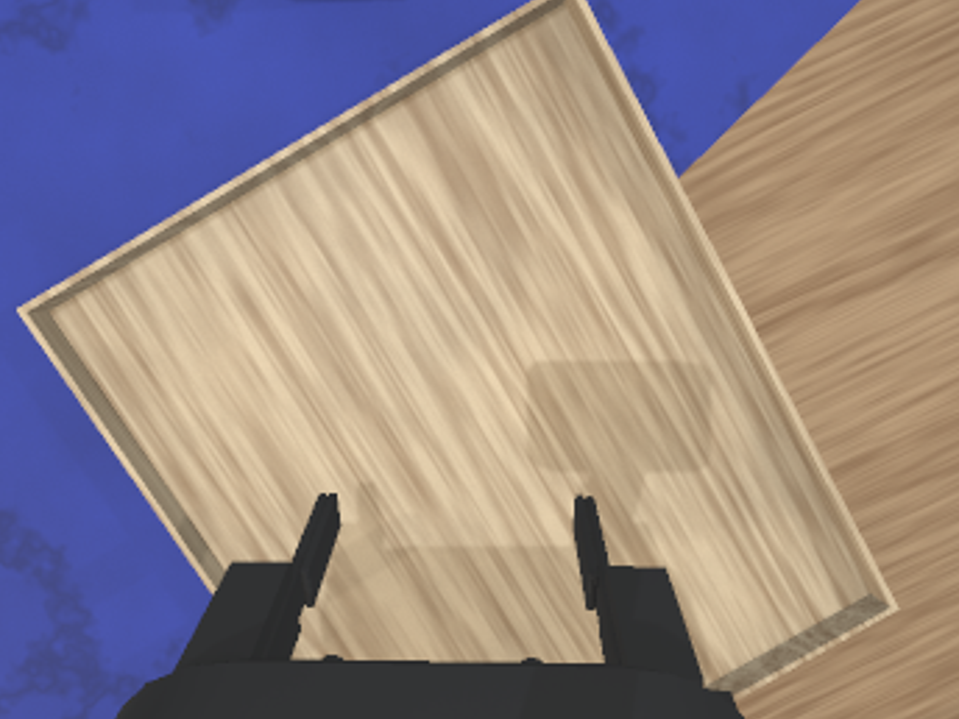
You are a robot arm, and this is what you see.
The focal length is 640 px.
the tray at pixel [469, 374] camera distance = 8.4 inches
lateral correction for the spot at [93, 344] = Left
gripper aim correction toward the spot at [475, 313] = 0.2 inches to the right and 1.6 inches up
